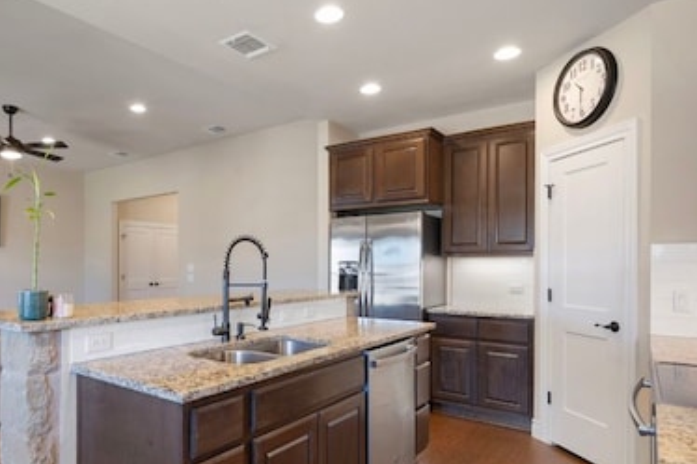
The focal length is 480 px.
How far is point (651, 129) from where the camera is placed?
3.11 metres

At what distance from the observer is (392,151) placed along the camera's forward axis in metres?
4.64

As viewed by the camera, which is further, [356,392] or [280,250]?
[280,250]

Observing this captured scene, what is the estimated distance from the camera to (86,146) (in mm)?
5690

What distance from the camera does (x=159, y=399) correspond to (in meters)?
1.44

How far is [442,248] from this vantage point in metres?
4.71

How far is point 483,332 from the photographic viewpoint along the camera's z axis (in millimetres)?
4245

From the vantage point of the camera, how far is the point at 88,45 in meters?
3.16

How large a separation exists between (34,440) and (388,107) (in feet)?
13.2

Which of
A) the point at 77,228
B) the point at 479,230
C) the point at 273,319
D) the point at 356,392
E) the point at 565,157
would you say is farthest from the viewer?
the point at 77,228

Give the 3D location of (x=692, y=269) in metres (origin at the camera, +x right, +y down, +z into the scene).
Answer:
(1.77, 0.22, 2.96)

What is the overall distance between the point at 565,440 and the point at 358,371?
6.64 ft

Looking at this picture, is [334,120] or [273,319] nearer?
[273,319]

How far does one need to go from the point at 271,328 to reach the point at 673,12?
280 cm

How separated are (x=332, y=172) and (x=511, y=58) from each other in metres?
1.86

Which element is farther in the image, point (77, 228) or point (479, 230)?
point (77, 228)

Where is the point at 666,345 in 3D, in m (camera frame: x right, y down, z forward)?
(1.49, 0.57, 2.65)

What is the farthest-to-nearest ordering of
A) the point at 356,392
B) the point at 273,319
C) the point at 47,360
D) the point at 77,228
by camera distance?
the point at 77,228 → the point at 273,319 → the point at 356,392 → the point at 47,360

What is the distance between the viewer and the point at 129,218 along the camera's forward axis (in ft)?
23.7

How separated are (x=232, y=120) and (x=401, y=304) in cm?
259

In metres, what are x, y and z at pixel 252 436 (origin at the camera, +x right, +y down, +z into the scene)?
(-0.36, 0.76, 1.68)

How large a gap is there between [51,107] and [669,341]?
5.06 metres

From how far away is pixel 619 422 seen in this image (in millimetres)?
3231
